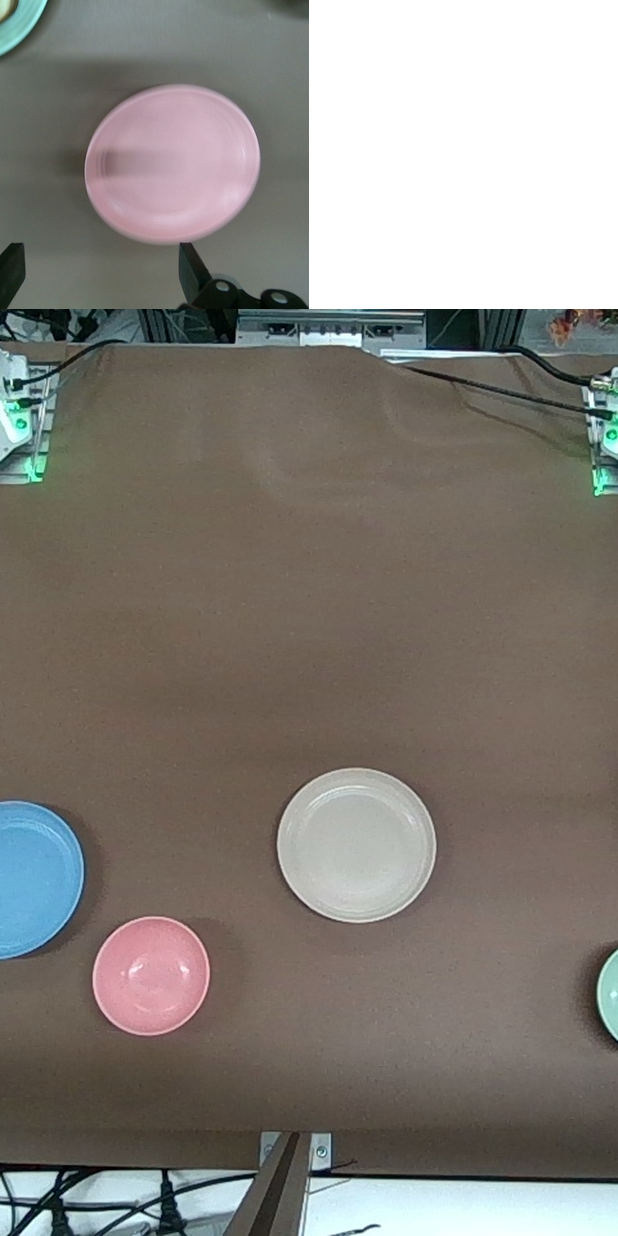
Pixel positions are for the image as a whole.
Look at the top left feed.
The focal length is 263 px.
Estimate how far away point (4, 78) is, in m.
0.275
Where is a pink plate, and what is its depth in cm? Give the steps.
Location: (172, 161)
Edges: (84, 164), (259, 164)
Span in pixels = 259 - 84 = 175 px
Real span: about 19.8 cm
Depth = focal length * real span / span in pixels = 263 * 19.8 / 175 = 29.8 cm
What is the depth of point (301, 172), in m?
0.329
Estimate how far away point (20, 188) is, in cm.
32.9
